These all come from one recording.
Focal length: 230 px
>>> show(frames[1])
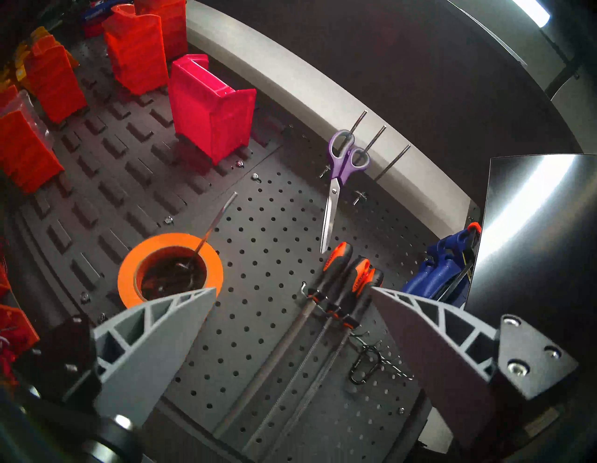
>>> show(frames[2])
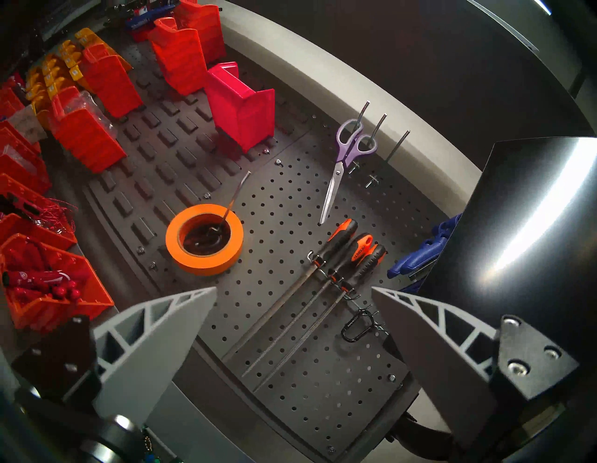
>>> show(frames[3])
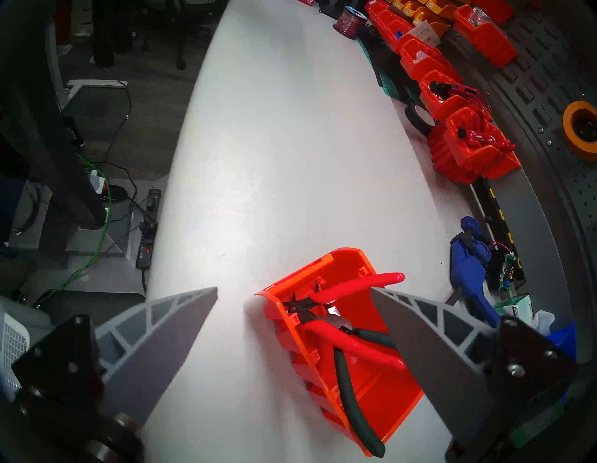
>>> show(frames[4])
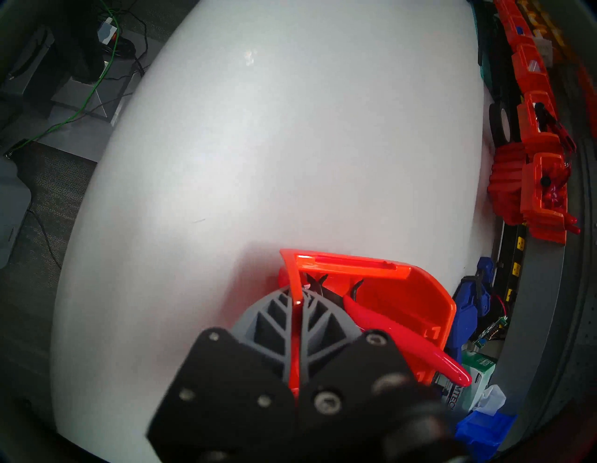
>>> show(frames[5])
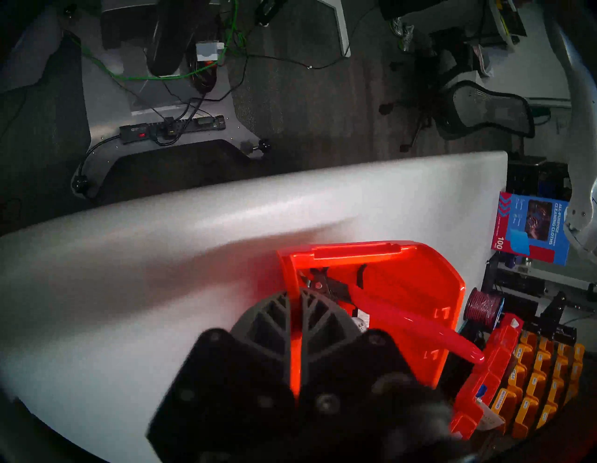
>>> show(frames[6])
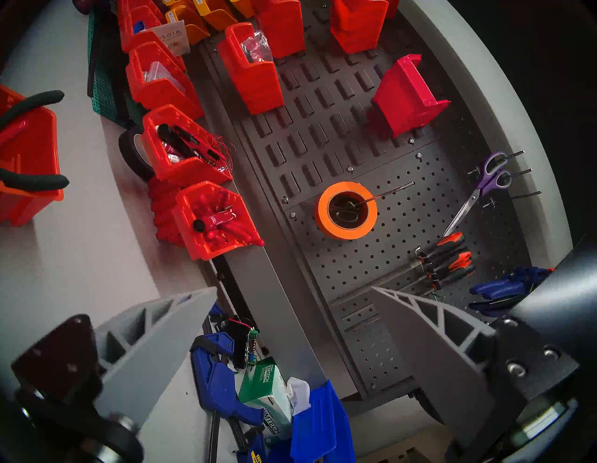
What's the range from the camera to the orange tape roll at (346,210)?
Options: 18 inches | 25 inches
18 inches
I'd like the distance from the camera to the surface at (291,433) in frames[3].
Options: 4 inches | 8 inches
8 inches
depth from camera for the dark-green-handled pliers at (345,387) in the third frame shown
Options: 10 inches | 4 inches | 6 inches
6 inches
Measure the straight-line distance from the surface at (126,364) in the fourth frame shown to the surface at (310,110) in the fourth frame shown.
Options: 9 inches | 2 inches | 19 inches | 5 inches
9 inches
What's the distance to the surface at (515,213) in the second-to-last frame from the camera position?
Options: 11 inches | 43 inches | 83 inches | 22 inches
22 inches
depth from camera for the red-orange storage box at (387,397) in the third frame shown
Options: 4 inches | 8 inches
8 inches
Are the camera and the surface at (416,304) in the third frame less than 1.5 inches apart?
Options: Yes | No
No
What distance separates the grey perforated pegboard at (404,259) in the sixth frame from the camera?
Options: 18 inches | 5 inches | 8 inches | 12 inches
18 inches
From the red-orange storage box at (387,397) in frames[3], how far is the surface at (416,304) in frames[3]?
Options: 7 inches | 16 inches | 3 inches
7 inches
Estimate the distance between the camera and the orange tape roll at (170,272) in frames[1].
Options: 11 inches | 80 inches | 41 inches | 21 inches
11 inches
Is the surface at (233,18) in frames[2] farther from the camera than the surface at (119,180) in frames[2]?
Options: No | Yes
Yes
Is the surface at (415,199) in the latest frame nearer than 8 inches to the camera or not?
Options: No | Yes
No
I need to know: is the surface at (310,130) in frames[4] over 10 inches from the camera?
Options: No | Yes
No
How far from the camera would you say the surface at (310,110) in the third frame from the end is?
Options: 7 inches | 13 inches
7 inches
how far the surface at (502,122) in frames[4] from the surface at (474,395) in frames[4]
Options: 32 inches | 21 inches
21 inches
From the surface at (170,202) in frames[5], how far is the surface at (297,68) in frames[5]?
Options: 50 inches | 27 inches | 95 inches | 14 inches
50 inches
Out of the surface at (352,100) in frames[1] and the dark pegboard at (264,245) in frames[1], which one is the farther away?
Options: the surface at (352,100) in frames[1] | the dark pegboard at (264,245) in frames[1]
the surface at (352,100) in frames[1]
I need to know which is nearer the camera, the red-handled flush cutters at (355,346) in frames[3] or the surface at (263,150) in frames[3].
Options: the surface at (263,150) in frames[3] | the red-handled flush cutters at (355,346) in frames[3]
the red-handled flush cutters at (355,346) in frames[3]
